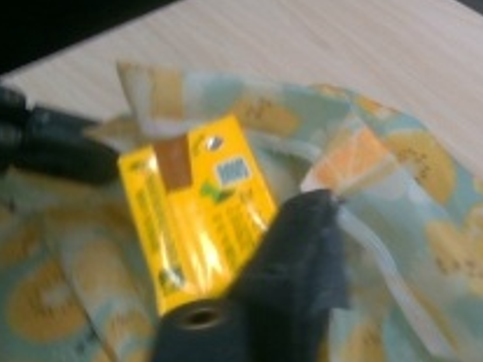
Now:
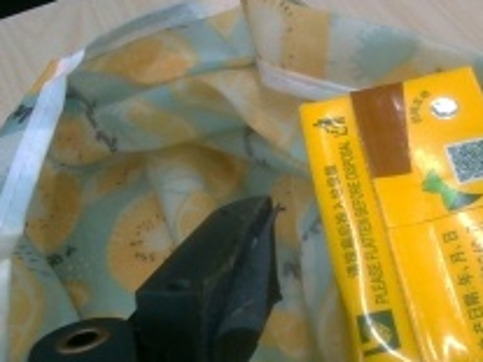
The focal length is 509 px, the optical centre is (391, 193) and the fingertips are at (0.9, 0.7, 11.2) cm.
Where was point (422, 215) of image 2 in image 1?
[199, 209]
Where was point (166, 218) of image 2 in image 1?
[65, 275]
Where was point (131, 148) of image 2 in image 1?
[29, 206]
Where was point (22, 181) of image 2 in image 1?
out of view
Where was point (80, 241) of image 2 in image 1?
out of view
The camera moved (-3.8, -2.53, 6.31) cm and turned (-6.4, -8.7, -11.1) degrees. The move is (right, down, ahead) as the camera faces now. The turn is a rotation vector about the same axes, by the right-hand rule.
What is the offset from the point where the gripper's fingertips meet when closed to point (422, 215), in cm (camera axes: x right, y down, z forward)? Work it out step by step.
In image 1: (199, 209)
Lens distortion: small
Without the rotation = (199, 209) rotated by (6.4, 8.7, 11.1) degrees = (288, 124)
Shift in x = 288 − 422 = -134 px
Pixels from centre = 288 − 391 = -103 px
Depth = (focal length × move right − pixels from centre × move ahead) / shift = (509 × (-3.8) − (-103) × 6.31) / (-134) = (-1934.2 − (-649.93)) / (-134) = -1284.27 / (-134) = 9.6 cm
Right of the camera = (x − centre x) × depth / focal length = (422 − 391) × 9.6 / 509 = 0.6 cm
Down from the camera = (y − centre y) × depth / focal length = (215 − 193) × 9.6 / 509 = 0.4 cm
Offset = (right, down, depth) − fingertips = (0.6, 0.4, 9.6) − (0.9, 0.7, 11.2) = (-0.3, -0.3, -1.6) cm
Between the fingers? yes
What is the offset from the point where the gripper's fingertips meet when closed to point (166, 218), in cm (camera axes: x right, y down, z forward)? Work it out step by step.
In image 1: (65, 275)
Lens distortion: small
Without the rotation = (65, 275) rotated by (6.4, 8.7, 11.1) degrees = (163, 162)
Shift in y = 162 − 218 = -56 px
Pixels from centre = 162 − 193 = -31 px
Depth = (focal length × move down − pixels from centre × move ahead) / shift = (509 × (-2.53) − (-31) × 6.31) / (-56) = (-1287.77 − (-195.61)) / (-56) = -1092.16 / (-56) = 19.5 cm
Right of the camera = (x − centre x) × depth / focal length = (166 − 391) × 19.5 / 509 = -8.6 cm
Down from the camera = (y − centre y) × depth / focal length = (218 − 193) × 19.5 / 509 = 1.0 cm
Offset = (right, down, depth) − fingertips = (-8.6, 1.0, 19.5) − (0.9, 0.7, 11.2) = (-9.5, 0.3, 8.3) cm
Between the fingers? no
